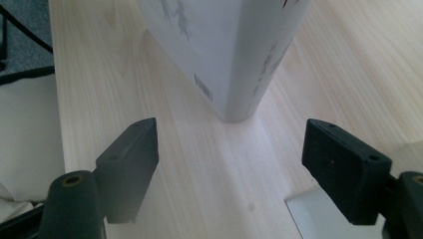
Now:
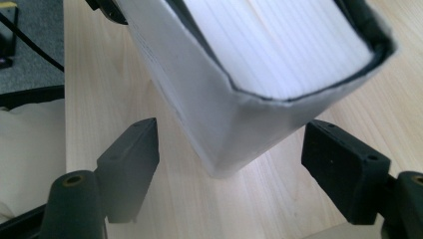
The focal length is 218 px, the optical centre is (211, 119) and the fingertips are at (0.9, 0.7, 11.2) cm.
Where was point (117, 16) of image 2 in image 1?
out of view
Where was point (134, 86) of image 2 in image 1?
[129, 39]
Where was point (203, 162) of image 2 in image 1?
[213, 108]
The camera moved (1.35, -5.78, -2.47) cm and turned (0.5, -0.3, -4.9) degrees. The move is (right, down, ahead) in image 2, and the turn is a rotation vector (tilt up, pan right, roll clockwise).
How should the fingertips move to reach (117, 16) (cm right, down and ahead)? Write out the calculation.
Same point in image 1: out of view, so can't triangulate
Estimated depth ≈ 15.1 cm
Right of the camera = (x − centre x) × depth ÷ focal length = (117 − 211) × 15.1 ÷ 218 = -6.5 cm
Down from the camera = (y − centre y) × depth ÷ focal length = (16 − 119) × 15.1 ÷ 218 = -7.1 cm
From the fingertips = (right, down, depth) − fingertips = (-6.5, -7.1, 15.1) − (0.9, 0.7, 11.2) = (-7.4, -7.8, 3.9) cm
Between the fingers? no
